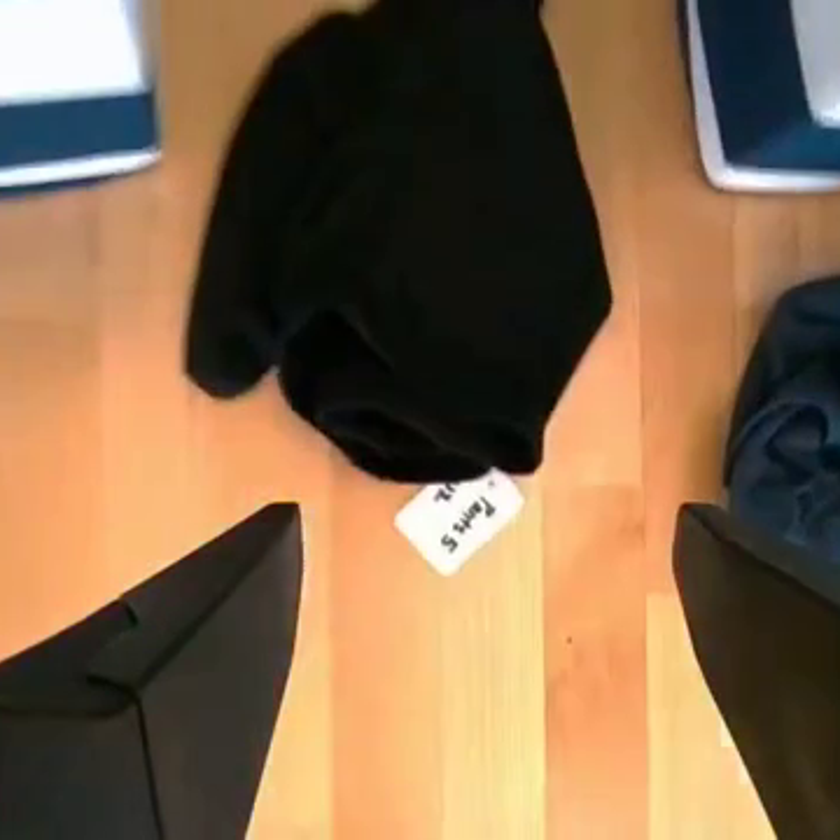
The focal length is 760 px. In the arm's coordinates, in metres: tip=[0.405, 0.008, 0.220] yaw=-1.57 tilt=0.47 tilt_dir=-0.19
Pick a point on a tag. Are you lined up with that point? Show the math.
Tag: at (458, 519)
Where the gripper would land: (396, 516)
Gap right in the image: about 0.028 m
Gap up in the image: about -0.001 m
Image right, in the arm's axes = (cos(yaw), sin(yaw)) = (cos(-1.57), sin(-1.57)) = (0.001, -1.000)
Image up, in the arm's axes = (-sin(yaw), cos(yaw)) = (1.000, 0.001)
Move = gap right * image right + gap up * image up = 0.028 * (0.001, -1.000) + (-0.001) * (1.000, 0.001) = (-0.001, -0.028) m
New position = tip + move = (0.405, 0.008) + (-0.001, -0.028) = (0.404, -0.020) m
Length of the move = sqrt((-0.001)^2 + (-0.028)^2) = 0.028 m
Lined up (within 0.02 m)? 0.028 >= 0.02, so no
